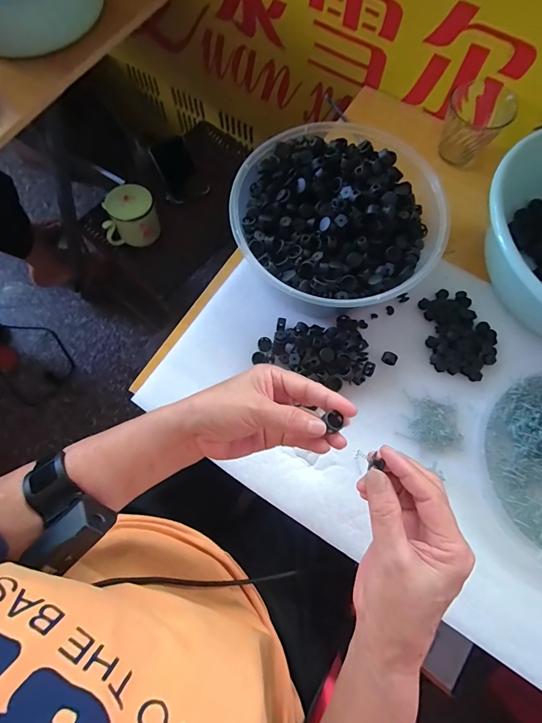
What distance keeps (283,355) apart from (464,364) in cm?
22.4

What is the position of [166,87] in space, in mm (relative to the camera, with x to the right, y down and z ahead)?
(-325, -849, 1129)

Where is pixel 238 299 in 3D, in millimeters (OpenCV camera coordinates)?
(-43, -83, 487)

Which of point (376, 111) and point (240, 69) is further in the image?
point (240, 69)

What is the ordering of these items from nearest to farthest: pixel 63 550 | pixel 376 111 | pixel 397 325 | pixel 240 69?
pixel 63 550 → pixel 397 325 → pixel 376 111 → pixel 240 69

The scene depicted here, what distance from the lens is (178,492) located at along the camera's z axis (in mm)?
483

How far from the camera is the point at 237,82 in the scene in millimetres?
798

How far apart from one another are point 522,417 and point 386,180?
331 millimetres

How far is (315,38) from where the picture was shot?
0.606 meters

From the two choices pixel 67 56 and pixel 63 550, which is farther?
pixel 67 56

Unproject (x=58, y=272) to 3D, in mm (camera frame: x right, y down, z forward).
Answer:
(-633, -264, 1085)

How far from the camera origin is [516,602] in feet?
1.258

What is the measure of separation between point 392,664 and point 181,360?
0.363 m

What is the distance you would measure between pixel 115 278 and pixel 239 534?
3.053 ft

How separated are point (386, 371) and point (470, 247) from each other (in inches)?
10.83

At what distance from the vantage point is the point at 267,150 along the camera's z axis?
451 millimetres

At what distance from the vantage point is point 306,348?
1.503ft

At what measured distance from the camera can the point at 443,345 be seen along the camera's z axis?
453mm

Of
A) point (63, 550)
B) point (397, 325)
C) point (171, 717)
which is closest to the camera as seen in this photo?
point (171, 717)

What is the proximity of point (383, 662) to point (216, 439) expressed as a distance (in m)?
0.194

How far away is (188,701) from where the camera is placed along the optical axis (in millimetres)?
231

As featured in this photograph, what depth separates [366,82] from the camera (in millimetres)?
616

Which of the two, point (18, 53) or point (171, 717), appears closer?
point (171, 717)
